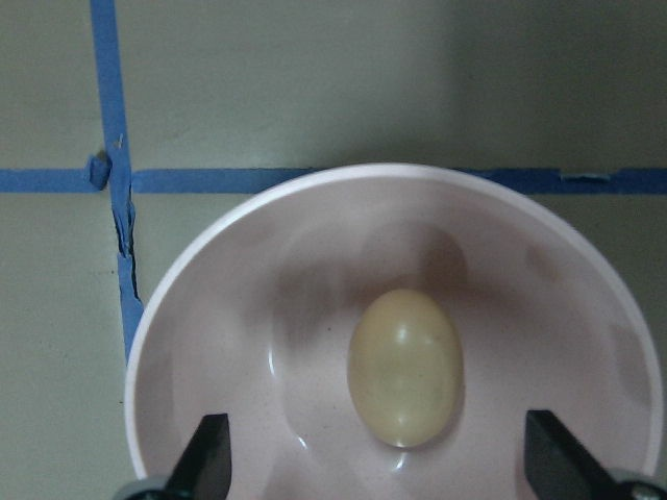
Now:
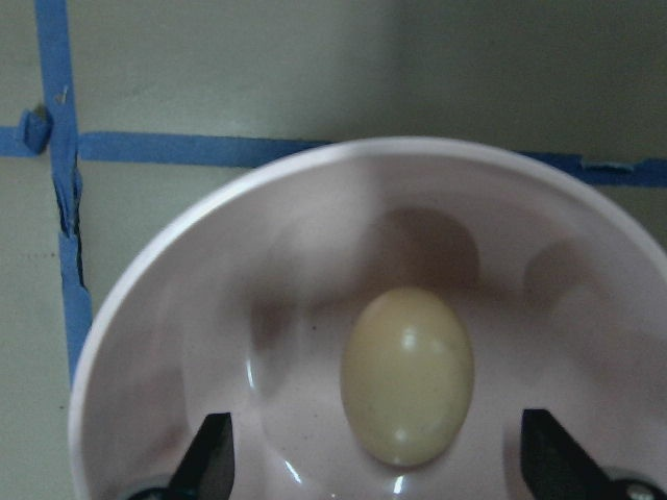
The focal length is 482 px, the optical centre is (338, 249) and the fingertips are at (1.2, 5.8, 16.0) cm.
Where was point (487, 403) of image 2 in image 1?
[481, 390]
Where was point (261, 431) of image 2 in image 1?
[284, 419]
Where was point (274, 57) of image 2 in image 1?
[286, 101]
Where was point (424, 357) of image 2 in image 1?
[415, 349]
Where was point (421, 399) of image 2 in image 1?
[414, 386]
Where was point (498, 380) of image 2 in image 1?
[491, 369]
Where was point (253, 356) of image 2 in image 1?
[275, 354]
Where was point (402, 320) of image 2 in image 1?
[397, 317]
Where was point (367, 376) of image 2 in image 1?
[368, 366]
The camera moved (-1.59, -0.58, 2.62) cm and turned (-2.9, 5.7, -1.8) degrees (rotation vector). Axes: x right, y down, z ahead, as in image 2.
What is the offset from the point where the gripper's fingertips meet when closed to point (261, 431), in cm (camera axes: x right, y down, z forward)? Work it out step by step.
Same point in image 1: (284, 419)
Lens distortion: small
Corrected for the turn = (284, 419) rotated by (2.9, -5.7, 1.8) degrees = (231, 392)
Parallax in y = 392 - 431 = -39 px
Pixels from centre = 392 - 249 = 143 px
Depth = (focal length * move down - pixels from centre * move ahead) / parallax = (482 * (-0.58) - 143 * 2.62) / (-39) = (-279.56 - 374.66) / (-39) = -654.22 / (-39) = 16.8 cm
Right of the camera = (x - centre x) * depth / focal length = (261 - 338) * 16.8 / 482 = -2.7 cm
Down from the camera = (y - centre y) * depth / focal length = (431 - 249) * 16.8 / 482 = 6.3 cm
From the fingertips = (right, down, depth) - fingertips = (-2.7, 6.3, 16.8) - (1.2, 5.8, 16.0) = (-3.9, 0.5, 0.8) cm
If I closed now, would that point be between the fingertips? maybe
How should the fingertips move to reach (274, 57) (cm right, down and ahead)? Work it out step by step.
Same point in image 1: (286, 101)
Lens distortion: small
Corrected for the turn = (286, 101) rotated by (2.9, -5.7, 1.8) degrees = (241, 69)
Parallax in x = 241 - 274 = -33 px
Pixels from centre = 241 - 338 = -97 px
Depth = (focal length * move right - pixels from centre * move ahead) / parallax = (482 * (-1.59) - (-97) * 2.62) / (-33) = (-766.38 - (-254.14)) / (-33) = -512.24 / (-33) = 15.5 cm
Right of the camera = (x - centre x) * depth / focal length = (274 - 338) * 15.5 / 482 = -2.1 cm
Down from the camera = (y - centre y) * depth / focal length = (57 - 249) * 15.5 / 482 = -6.2 cm
From the fingertips = (right, down, depth) - fingertips = (-2.1, -6.2, 15.5) - (1.2, 5.8, 16.0) = (-3.3, -12.0, -0.5) cm
If I closed now, would that point be between the fingertips? no
